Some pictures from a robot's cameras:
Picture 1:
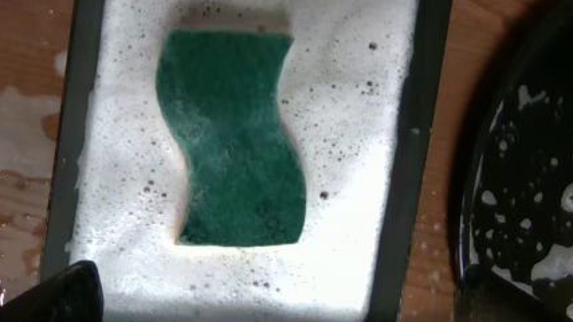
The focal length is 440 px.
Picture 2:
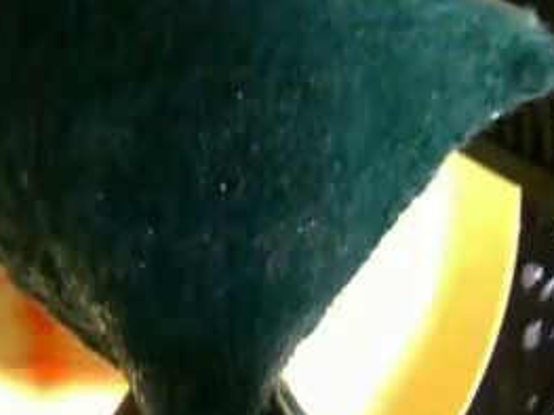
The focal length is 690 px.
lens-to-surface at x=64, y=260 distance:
7.1 centimetres
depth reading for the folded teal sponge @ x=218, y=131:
6.7 centimetres
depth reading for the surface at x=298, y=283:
7.3 centimetres
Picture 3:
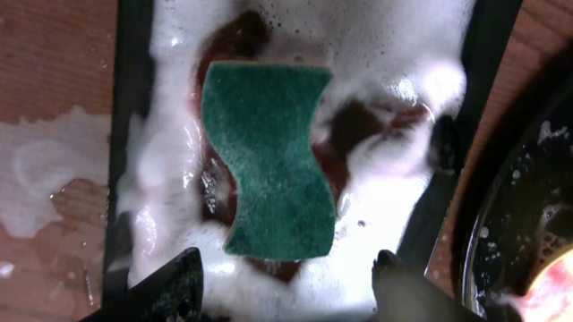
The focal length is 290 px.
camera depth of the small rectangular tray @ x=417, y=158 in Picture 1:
26.0 centimetres
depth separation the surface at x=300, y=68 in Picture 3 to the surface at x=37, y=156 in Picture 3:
2.6 centimetres
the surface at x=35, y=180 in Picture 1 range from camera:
23.9 centimetres
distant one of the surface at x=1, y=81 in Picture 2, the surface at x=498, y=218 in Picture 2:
the surface at x=498, y=218 in Picture 2
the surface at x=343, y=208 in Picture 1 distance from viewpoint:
26.2 centimetres
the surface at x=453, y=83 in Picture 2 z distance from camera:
7.9 centimetres
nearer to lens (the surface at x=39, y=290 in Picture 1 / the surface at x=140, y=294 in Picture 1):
the surface at x=39, y=290 in Picture 1
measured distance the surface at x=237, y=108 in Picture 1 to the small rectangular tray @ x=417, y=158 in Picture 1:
11.2 centimetres
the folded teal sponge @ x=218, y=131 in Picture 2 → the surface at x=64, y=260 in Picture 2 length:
2.2 centimetres
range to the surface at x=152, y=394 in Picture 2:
7.2 centimetres
